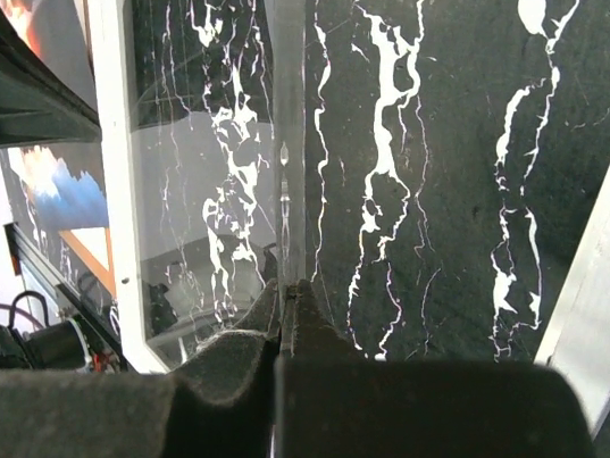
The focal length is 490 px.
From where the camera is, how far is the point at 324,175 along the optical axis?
235 millimetres

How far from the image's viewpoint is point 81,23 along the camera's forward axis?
38.7 cm

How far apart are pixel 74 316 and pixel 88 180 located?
0.23 m

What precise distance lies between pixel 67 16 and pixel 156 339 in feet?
0.91

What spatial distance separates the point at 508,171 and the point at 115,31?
266 millimetres

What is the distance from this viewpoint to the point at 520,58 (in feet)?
0.51

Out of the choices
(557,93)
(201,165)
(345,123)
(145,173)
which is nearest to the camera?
(557,93)

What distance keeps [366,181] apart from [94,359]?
49.2 centimetres

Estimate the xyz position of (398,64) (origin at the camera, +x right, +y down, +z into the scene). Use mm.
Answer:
(36, -64, 190)

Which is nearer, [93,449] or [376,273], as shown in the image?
[93,449]

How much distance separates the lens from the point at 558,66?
148 mm

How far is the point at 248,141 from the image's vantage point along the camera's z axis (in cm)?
27.2

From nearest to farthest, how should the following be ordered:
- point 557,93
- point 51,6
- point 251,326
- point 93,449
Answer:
point 93,449, point 251,326, point 557,93, point 51,6

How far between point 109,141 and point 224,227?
0.380 ft

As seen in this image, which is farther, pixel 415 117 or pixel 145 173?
pixel 145 173

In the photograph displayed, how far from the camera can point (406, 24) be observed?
0.18 metres

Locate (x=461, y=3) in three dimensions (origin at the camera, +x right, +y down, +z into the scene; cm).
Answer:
(5.3, -7.6, 16.5)

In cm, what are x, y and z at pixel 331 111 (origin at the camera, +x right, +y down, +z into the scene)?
(1.2, -5.2, 22.1)

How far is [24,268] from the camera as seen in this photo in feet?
2.66

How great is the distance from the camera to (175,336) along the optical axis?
1.359 ft

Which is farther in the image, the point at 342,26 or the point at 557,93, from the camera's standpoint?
the point at 342,26

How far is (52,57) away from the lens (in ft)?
1.47

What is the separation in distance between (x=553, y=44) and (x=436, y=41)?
41mm
